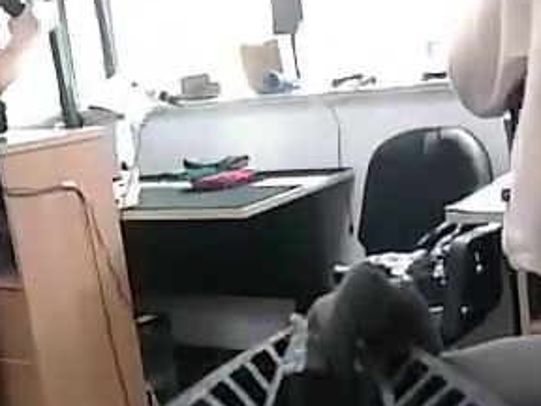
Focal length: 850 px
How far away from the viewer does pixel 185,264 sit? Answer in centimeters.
271.1 centimeters
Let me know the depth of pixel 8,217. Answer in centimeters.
193.6 centimeters
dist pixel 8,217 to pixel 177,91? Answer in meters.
1.168 meters
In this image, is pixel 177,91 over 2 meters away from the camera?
yes
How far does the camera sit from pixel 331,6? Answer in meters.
2.624 meters
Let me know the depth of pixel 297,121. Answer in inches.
107.8 inches
